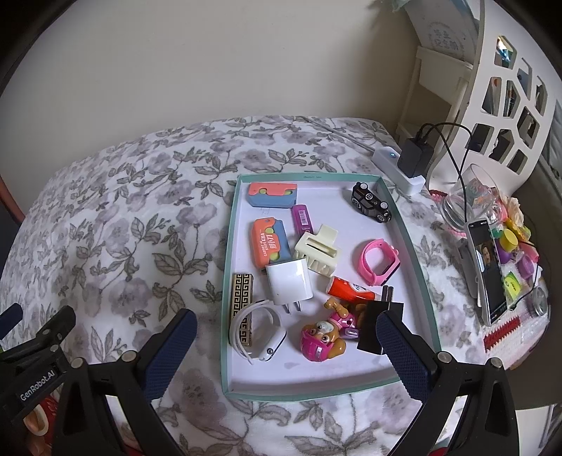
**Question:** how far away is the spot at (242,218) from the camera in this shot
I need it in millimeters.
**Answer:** About 299 millimeters.

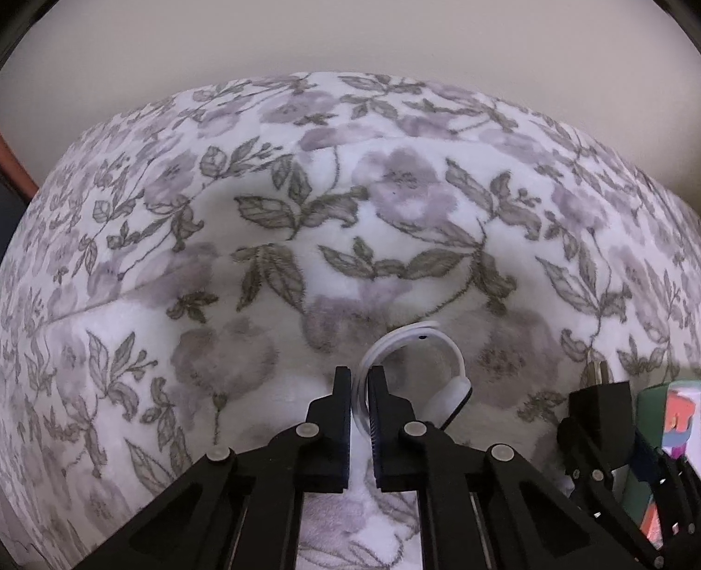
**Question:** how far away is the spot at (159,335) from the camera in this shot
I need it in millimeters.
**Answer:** About 147 millimeters.

